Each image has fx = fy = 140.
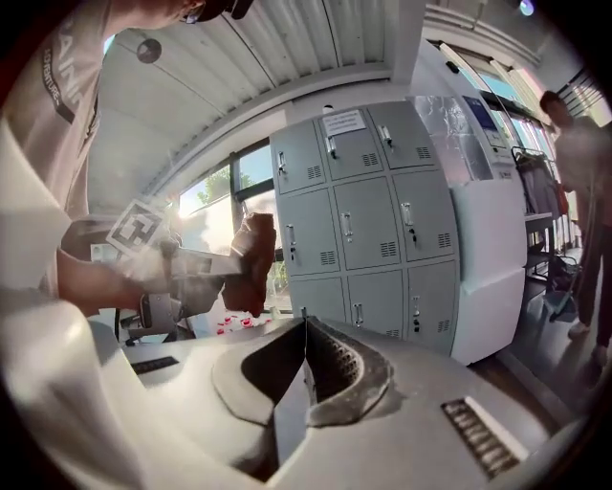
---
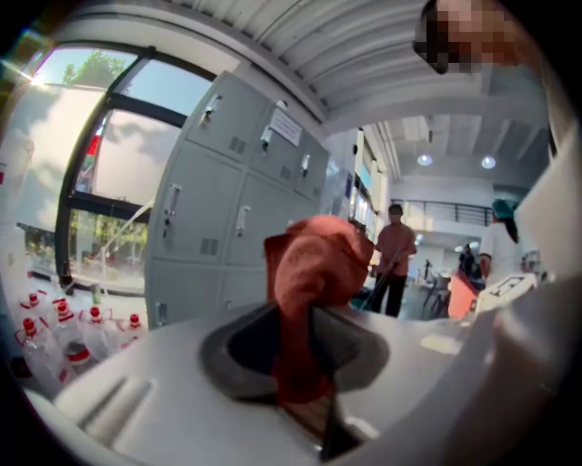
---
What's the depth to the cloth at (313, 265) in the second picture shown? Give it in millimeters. About 97 millimeters.
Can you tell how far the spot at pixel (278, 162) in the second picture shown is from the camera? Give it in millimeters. About 661 millimeters.
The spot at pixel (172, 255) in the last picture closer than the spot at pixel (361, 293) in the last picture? Yes.
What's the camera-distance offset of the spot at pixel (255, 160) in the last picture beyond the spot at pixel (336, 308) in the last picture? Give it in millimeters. About 491 millimeters.
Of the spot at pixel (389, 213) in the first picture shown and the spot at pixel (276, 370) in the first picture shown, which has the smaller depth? The spot at pixel (276, 370) in the first picture shown.
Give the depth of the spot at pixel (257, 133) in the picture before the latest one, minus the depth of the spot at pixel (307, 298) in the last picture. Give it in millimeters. 1326 millimeters.
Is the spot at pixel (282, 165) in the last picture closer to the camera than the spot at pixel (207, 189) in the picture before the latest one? Yes.
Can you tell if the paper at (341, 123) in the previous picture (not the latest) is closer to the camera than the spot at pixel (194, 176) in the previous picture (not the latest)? Yes.
